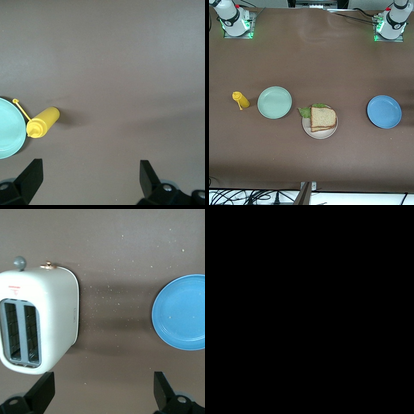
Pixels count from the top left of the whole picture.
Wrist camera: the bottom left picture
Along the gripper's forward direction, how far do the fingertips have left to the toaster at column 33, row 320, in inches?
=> 7.6 inches
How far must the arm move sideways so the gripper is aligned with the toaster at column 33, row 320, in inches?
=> Left by 6.4 inches
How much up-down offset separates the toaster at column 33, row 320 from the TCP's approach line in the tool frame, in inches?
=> Up by 1.1 inches
